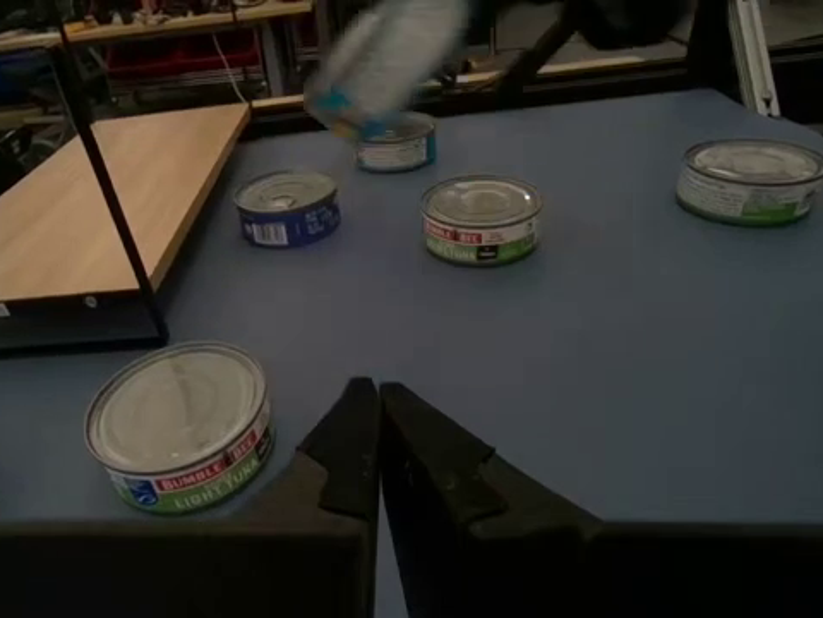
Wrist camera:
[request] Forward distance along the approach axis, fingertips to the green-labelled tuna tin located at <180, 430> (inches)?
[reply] 5
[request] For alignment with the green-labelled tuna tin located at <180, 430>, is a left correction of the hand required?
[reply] yes
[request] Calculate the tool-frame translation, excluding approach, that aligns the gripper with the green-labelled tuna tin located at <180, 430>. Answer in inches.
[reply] 3 left; 3 down
